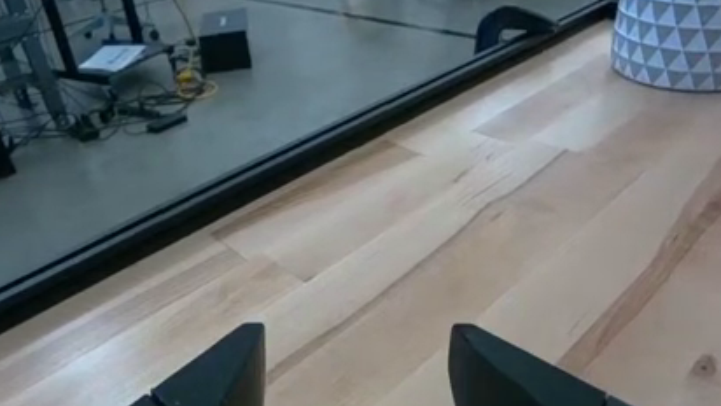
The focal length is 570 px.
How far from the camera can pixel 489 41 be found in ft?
2.127

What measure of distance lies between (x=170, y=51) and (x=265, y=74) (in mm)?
571

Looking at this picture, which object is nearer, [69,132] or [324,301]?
[324,301]

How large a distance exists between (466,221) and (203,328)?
17.6cm

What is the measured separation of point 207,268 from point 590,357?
0.700 ft

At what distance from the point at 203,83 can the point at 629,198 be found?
116.24 inches

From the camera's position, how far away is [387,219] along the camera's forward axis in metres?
0.372

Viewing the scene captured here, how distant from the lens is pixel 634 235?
13.58 inches

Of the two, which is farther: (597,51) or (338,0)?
(338,0)

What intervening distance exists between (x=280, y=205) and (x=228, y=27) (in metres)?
3.225

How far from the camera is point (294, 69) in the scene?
3180 mm

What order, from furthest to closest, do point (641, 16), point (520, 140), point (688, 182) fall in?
point (641, 16)
point (520, 140)
point (688, 182)

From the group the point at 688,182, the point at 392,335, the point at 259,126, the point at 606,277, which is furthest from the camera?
the point at 259,126

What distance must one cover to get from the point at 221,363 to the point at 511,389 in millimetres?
42

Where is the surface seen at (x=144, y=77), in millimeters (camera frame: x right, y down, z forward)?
(-1238, -715, 3201)

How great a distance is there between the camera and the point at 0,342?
11.26 inches

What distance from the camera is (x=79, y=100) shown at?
2754 mm

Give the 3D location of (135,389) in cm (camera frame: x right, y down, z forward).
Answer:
(-10.8, 8.9, 25.7)

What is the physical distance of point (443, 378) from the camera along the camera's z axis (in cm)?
25.8

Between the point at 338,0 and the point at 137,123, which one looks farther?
the point at 338,0

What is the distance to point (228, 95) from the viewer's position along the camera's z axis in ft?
9.533

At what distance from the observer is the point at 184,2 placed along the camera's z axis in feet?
14.108

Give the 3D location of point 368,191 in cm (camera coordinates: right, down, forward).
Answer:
(0.5, -0.7, 40.2)
